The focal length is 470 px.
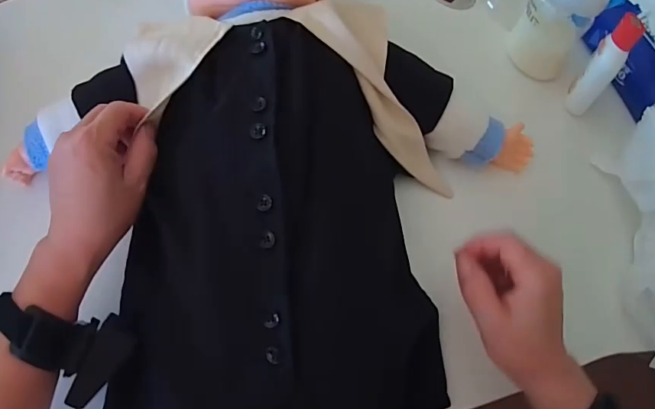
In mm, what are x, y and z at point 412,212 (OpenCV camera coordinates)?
(69, 6, 379)

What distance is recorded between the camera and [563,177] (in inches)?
16.04

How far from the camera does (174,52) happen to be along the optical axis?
309mm

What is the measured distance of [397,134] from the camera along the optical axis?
358mm

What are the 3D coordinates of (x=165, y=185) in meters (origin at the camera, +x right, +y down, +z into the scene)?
(-0.107, -0.013, 0.299)

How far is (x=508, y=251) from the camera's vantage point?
285mm

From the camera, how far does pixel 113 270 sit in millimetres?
335

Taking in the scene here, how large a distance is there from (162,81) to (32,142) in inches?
5.14

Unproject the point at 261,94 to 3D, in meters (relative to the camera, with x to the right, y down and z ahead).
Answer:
(-0.041, -0.070, 0.290)

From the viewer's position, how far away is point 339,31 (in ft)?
1.071

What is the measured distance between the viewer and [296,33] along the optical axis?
1.043 feet

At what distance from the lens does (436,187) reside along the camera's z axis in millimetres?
388

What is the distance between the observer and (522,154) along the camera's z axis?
15.43 inches
